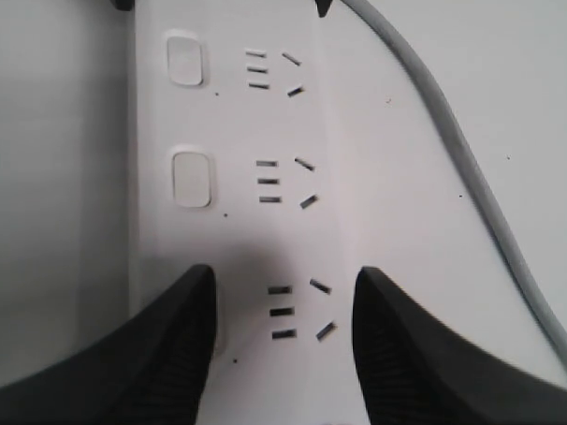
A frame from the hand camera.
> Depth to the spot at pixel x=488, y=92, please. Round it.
26 cm
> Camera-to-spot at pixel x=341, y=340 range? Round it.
15 cm
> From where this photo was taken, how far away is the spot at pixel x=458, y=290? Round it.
21 cm
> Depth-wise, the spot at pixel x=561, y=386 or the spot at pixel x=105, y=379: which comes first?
the spot at pixel x=105, y=379
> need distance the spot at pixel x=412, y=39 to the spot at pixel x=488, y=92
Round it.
5 cm
